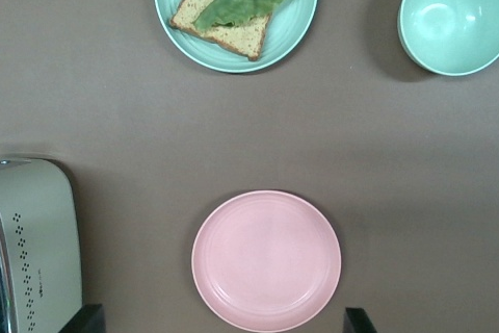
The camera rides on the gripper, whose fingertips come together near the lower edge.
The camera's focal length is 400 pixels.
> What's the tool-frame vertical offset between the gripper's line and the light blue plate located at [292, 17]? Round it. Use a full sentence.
According to the wrist camera, the light blue plate located at [292, 17] sits relative to the claw's center line at 23 centimetres up.
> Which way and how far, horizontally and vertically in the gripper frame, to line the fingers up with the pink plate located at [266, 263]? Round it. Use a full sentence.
The alignment correction needed for the pink plate located at [266, 263] in the gripper frame is 3 centimetres right and 9 centimetres down.
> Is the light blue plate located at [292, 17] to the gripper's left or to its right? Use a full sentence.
To reach the light blue plate located at [292, 17], the hand has to go right.
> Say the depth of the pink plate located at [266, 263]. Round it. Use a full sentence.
From the lens, the pink plate located at [266, 263] is about 56 centimetres away.
